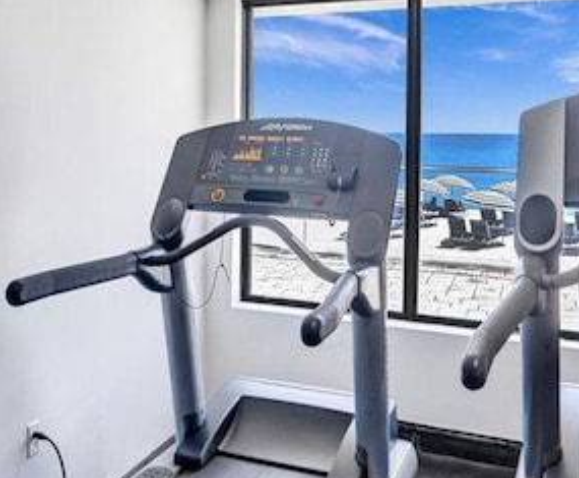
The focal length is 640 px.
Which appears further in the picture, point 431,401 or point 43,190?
point 431,401

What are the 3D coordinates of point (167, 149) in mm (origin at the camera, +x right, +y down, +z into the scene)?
(-588, -454, 3206)

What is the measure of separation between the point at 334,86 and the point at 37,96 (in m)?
2.96

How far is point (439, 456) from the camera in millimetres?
3137

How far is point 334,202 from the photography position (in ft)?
6.94

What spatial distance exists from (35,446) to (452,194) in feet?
7.20

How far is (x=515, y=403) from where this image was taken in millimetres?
2966

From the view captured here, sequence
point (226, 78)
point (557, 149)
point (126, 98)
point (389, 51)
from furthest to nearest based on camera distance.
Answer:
point (389, 51) → point (226, 78) → point (126, 98) → point (557, 149)

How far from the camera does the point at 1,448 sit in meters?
2.44

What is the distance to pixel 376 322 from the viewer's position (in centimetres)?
230

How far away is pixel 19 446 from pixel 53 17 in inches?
61.4

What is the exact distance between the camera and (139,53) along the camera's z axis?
2937 mm

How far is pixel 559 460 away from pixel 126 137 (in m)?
2.12

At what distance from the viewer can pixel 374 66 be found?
189 inches

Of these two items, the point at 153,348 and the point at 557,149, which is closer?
the point at 557,149

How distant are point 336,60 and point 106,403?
3.23 metres

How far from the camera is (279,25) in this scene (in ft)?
11.9

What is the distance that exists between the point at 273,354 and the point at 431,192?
3.88ft

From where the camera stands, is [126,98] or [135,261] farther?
[126,98]

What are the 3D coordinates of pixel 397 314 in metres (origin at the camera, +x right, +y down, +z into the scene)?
(0.56, 0.36, 3.31)

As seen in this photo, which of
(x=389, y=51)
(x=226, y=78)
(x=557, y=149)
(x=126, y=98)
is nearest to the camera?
(x=557, y=149)

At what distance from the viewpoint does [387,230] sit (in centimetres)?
208

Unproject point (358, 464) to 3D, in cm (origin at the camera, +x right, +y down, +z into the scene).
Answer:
(26, 79, 243)
